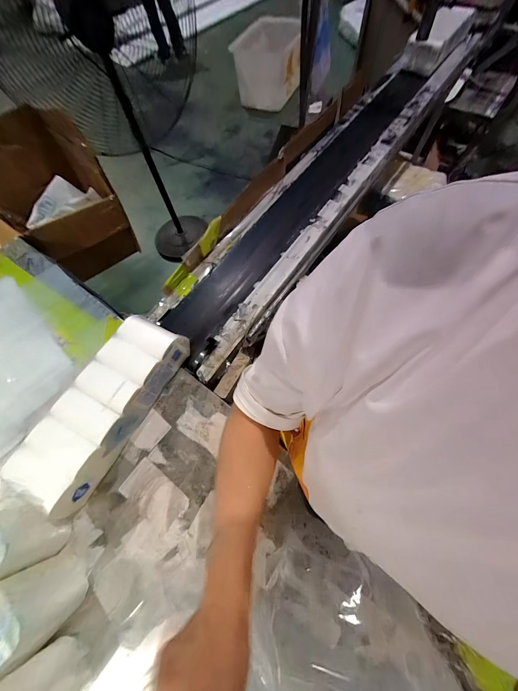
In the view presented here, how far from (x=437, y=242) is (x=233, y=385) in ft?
1.607

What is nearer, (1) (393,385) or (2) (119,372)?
(1) (393,385)

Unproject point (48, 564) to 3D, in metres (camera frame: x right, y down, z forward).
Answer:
(-0.355, 0.369, 0.423)

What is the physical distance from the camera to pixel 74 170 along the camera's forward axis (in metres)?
0.992

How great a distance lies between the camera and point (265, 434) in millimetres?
289

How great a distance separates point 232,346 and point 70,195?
3.052 ft

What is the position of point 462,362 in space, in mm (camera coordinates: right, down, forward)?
(115, 9, 141)

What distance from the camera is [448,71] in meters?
1.104

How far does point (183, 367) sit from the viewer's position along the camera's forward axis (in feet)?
1.995

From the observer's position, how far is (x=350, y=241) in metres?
0.180

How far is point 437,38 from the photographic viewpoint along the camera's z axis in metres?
0.995

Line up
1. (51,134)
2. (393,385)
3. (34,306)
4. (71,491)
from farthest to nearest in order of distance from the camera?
(51,134), (34,306), (71,491), (393,385)

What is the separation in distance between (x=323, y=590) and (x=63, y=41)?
1.748 metres

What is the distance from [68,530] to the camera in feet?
1.551

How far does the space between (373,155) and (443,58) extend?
0.788 m

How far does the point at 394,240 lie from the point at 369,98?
148.6 centimetres

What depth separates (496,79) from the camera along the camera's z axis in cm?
172.2

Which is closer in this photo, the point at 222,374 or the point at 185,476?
the point at 185,476

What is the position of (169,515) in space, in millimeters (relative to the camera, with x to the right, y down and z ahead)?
(-174, 329, 486)

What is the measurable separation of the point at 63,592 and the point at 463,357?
643 millimetres

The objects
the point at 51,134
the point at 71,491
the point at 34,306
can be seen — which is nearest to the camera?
the point at 71,491

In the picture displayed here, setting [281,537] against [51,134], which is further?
[51,134]

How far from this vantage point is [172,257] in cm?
190.6
